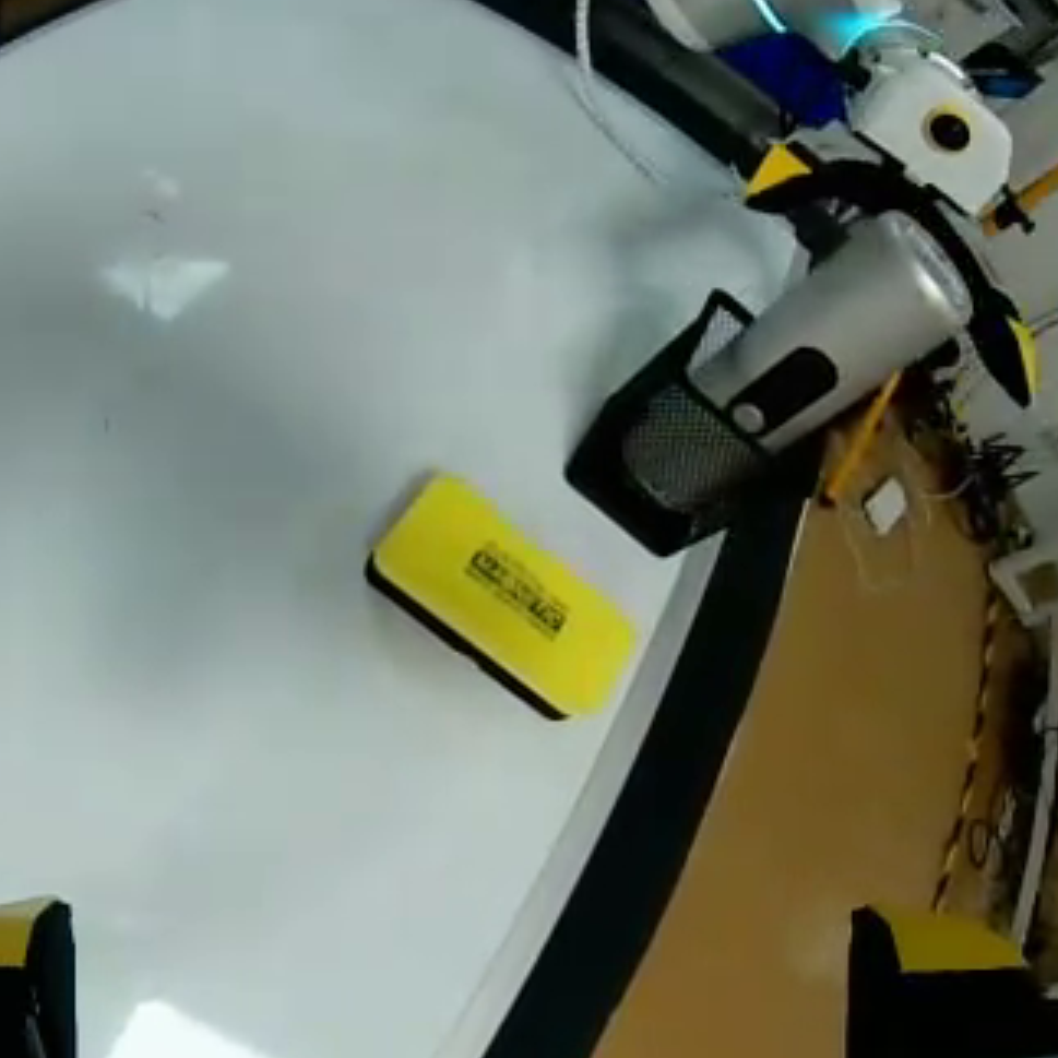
What is the longest measurement of the yellow eraser at <499, 601> (inches)? Use a full sentence.
The actual length of the yellow eraser at <499, 601> is close to 4.4 inches.

What's the camera's distance to the yellow eraser at <499, 601> (inches)? Use a full sentence.
The estimated depth of the yellow eraser at <499, 601> from the camera is 10.7 inches.

